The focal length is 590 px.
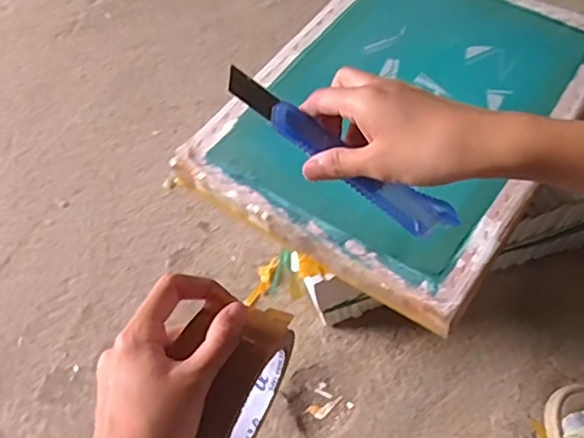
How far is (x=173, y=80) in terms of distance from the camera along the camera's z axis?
97.3cm

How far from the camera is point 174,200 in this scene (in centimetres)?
85.9

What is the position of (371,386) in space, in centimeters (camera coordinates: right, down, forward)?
(9.5, 20.0, 69.0)

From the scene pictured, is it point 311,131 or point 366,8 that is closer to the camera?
point 311,131

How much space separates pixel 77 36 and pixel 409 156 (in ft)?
2.963

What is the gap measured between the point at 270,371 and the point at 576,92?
50.2 cm

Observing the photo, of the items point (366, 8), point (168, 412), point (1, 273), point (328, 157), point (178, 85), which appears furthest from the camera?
point (178, 85)

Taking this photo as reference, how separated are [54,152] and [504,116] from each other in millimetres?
786

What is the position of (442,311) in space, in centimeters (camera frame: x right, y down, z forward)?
(14.1, 8.6, 53.7)

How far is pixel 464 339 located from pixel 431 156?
0.465 meters

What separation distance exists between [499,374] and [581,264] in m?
0.185

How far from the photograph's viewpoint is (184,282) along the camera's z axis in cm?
33.7

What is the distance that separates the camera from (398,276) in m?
0.565

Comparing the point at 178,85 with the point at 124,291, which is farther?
the point at 178,85

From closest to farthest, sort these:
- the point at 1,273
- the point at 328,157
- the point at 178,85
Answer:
the point at 328,157, the point at 1,273, the point at 178,85

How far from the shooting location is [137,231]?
0.839m

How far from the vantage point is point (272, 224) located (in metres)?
0.625

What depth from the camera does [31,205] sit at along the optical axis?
2.866 feet

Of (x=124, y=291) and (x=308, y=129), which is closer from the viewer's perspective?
(x=308, y=129)

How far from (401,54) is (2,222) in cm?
59.1

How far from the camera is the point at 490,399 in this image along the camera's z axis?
26.08 inches

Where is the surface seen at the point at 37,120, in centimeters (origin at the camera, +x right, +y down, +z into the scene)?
(-39.1, -15.2, 96.2)

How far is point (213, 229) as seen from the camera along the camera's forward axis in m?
0.827
